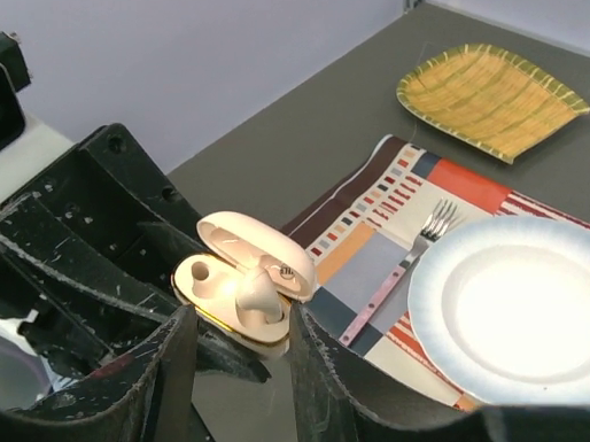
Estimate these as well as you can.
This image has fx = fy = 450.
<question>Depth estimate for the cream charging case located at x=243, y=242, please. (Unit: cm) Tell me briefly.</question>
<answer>Around 17.5 centimetres.</answer>
